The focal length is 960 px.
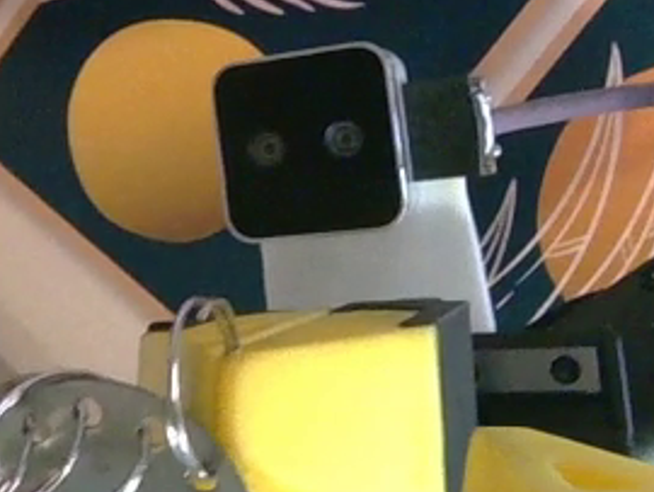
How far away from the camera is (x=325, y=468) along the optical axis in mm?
134

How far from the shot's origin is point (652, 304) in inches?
10.75

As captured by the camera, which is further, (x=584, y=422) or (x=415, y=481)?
(x=584, y=422)

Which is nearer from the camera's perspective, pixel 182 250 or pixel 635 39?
pixel 635 39

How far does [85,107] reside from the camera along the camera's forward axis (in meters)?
0.754

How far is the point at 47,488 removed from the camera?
119 millimetres

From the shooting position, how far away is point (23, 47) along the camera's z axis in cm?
75.4

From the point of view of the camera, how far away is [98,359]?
773 millimetres

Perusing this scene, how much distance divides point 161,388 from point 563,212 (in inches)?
24.14

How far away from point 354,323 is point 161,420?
0.148 feet

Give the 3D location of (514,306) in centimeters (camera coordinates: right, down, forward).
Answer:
(13.4, 4.2, 73.6)

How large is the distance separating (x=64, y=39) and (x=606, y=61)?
1.364ft

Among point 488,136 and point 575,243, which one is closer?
point 488,136

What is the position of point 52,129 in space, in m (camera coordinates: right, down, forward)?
(-0.225, -0.094, 0.759)

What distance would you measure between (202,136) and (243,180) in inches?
21.11

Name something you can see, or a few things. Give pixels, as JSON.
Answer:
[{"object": "keyring", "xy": [56, 449]}]

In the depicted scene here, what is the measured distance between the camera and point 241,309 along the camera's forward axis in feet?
2.488

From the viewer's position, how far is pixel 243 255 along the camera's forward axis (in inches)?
29.65
